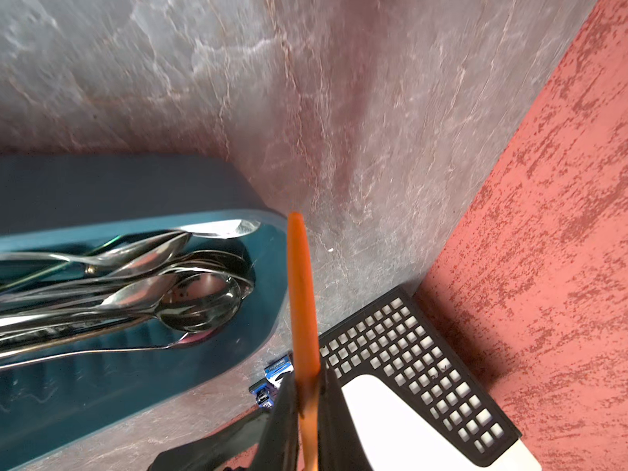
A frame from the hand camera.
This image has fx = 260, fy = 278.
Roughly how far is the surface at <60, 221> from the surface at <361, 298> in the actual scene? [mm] Roughly 453 mm.
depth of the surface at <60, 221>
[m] Roughly 0.079 m.
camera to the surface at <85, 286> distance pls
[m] Roughly 0.152 m.
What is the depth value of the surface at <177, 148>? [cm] Roughly 14.4 cm.
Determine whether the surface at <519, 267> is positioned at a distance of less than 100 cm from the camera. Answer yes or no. Yes.
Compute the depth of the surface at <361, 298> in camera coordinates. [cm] Roughly 48.7 cm.
